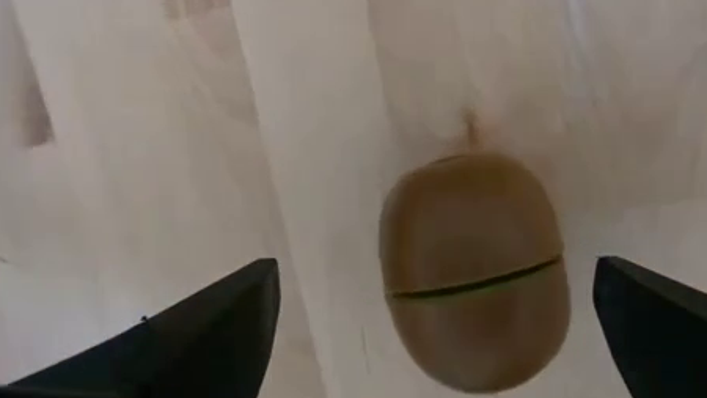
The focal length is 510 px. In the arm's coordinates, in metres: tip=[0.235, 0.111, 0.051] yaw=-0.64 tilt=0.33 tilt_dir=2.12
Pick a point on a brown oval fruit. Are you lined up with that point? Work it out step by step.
Brown oval fruit: at (470, 244)
Going straight down, the gripper lands at: (454, 243)
Error right in the image ≈ 0.004 m
Error up in the image ≈ -0.001 m
Image right, in the arm's axes = (cos(yaw), sin(yaw)) = (cos(-0.64), sin(-0.64)) = (0.802, -0.597)
Image up, in the arm's axes = (-sin(yaw), cos(yaw)) = (0.597, 0.802)
Move = error right × image right + error up × image up = 0.004 × (0.802, -0.597) + (-0.001) × (0.597, 0.802) = (0.003, -0.003) m
Goal = tip + move = (0.235, 0.111) + (0.003, -0.003) = (0.238, 0.108) m
Distance to move = √(0.003² + (-0.003)²) = 0.004 m
Lined up (within 0.02 m)? 0.004 < 0.02, so yes
